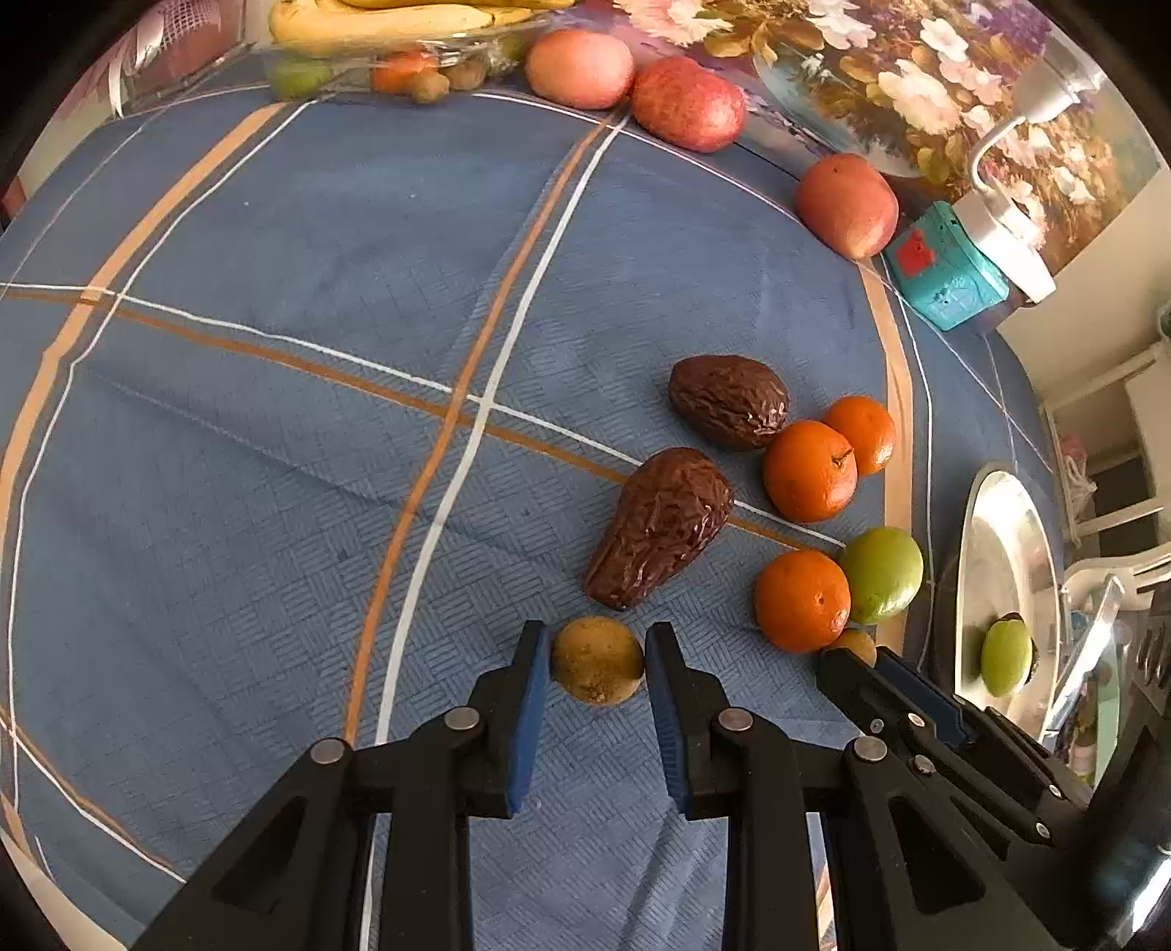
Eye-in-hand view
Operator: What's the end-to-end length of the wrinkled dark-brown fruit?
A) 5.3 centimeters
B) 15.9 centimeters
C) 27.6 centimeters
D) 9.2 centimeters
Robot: A)
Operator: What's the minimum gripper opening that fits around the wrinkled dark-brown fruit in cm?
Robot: 2.8 centimeters.
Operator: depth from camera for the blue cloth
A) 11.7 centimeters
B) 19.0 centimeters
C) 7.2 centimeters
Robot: A)
